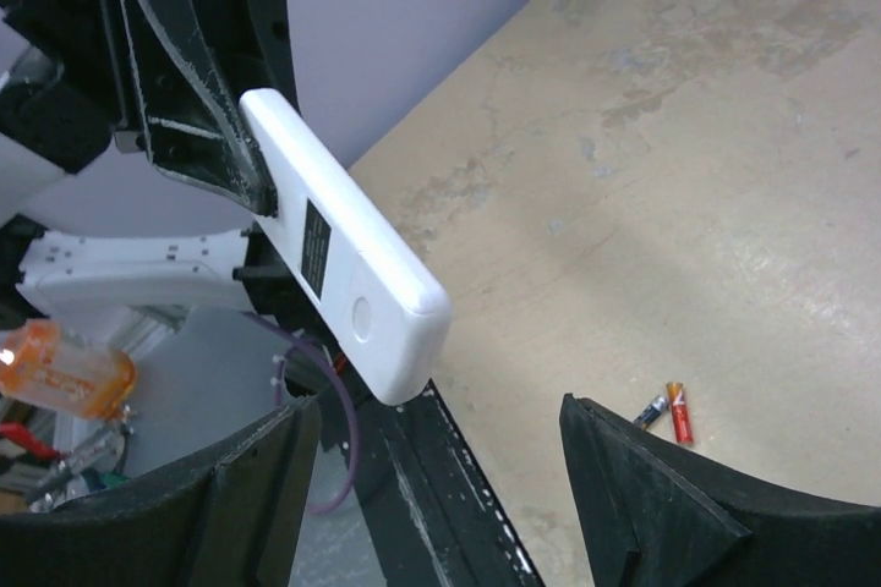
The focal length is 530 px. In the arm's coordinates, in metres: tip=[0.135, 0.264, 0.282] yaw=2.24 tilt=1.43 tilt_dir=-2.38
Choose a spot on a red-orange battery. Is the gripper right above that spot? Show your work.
Red-orange battery: pixel (676, 391)
Spot straight below the gripper: (669, 538)
Offset right in the image: about 0.026 m
Offset up in the image: about 0.091 m
Image right, in the arm's axes = (cos(yaw), sin(yaw)) = (cos(2.24), sin(2.24)) = (-0.620, 0.784)
Image up, in the arm's axes = (-sin(yaw), cos(yaw)) = (-0.784, -0.620)
Move = offset right * image right + offset up * image up = 0.026 * (-0.620, 0.784) + 0.091 * (-0.784, -0.620) = (-0.087, -0.036) m
New position = tip + move = (0.135, 0.264) + (-0.087, -0.036) = (0.048, 0.228) m
Length of the move = sqrt((-0.087)^2 + (-0.036)^2) = 0.094 m
Lined up (within 0.02 m)? 0.094 >= 0.02, so no
